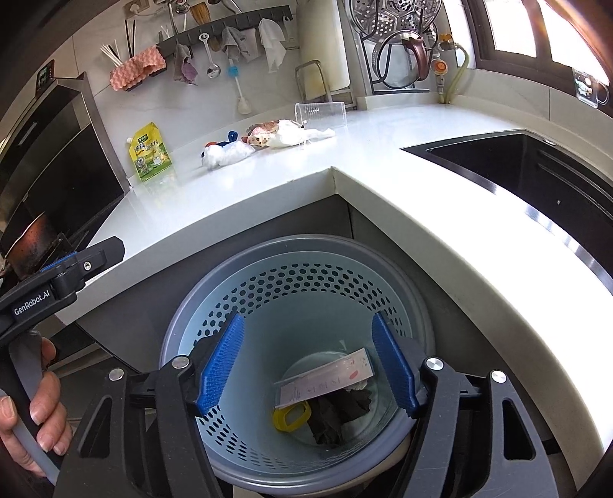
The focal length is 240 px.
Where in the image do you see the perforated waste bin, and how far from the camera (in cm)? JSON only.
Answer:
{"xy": [299, 291], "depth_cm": 33.3}

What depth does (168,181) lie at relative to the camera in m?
0.450

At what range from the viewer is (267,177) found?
0.901 ft

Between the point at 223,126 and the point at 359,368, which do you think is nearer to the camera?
the point at 359,368

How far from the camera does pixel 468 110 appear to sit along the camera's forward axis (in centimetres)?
43.6

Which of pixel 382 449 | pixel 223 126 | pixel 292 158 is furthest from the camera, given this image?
pixel 223 126

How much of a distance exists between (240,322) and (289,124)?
0.343 metres

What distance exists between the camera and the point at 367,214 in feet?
0.737

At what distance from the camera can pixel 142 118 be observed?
523 mm

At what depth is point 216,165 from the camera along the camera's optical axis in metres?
0.400

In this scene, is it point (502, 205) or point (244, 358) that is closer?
point (502, 205)

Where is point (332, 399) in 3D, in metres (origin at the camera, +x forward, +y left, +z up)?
(0.333, -0.040, -0.223)

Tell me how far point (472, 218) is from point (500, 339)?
0.089 m

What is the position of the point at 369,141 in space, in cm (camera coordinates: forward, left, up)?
(30.1, -8.9, 17.2)

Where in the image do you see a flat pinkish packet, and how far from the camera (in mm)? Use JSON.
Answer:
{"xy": [325, 377], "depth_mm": 352}

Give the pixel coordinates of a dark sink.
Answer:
(543, 172)

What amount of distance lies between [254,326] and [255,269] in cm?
9.8

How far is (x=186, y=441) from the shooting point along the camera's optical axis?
0.041m

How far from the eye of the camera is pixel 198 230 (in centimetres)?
24.5

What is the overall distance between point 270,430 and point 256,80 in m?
0.915
